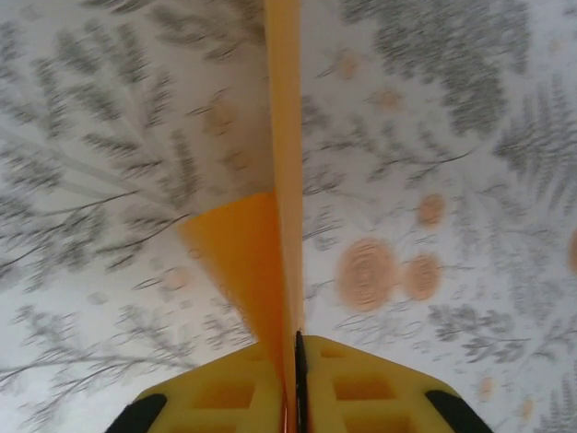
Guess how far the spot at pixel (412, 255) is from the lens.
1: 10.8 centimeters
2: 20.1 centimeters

2

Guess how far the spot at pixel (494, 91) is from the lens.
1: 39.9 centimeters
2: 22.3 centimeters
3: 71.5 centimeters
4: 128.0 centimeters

2

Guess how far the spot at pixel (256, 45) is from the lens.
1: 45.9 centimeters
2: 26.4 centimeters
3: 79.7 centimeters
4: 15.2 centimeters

4

